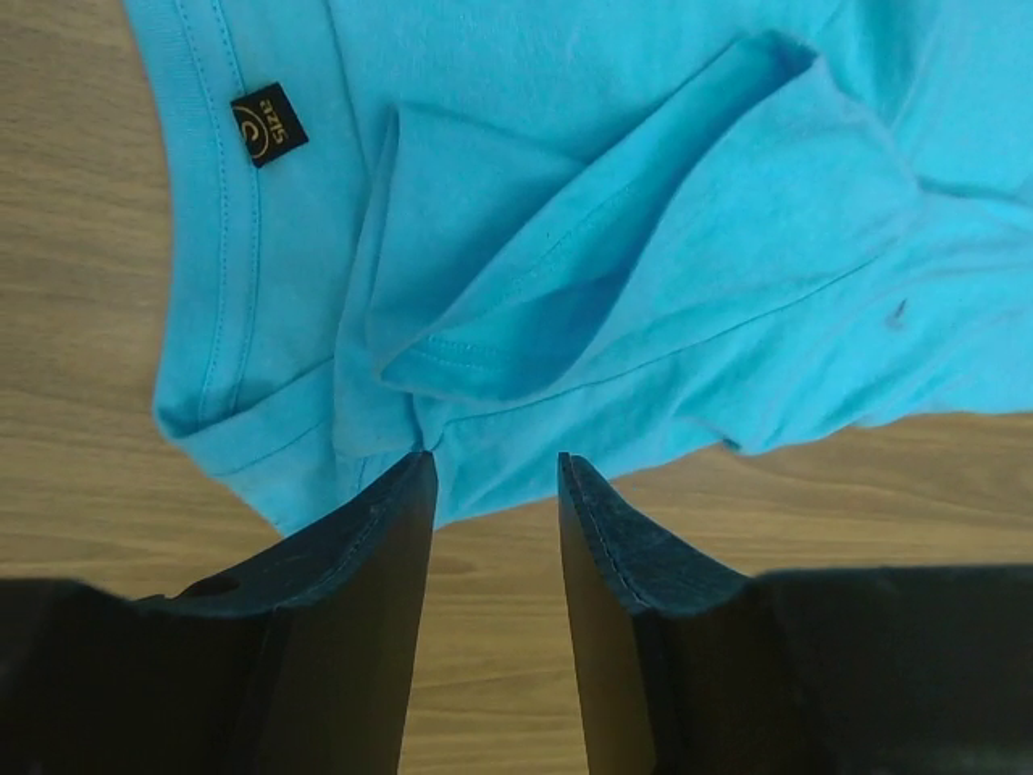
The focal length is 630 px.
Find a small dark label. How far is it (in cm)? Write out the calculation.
Location: (267, 120)
Edge pixels: (242, 136), (292, 111)
Size in the image = √((292 - 242)² + (136 - 111)²) = 56 px
Actual size ≈ 1.5 cm
Distance = focal length · actual size / size in the image = 630 · 1.5 / 56 = 16.9 cm
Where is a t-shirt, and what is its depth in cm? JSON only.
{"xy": [630, 234], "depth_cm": 19.0}
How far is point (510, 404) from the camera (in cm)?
20.6
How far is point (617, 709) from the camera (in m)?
0.065
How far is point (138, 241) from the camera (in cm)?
17.5
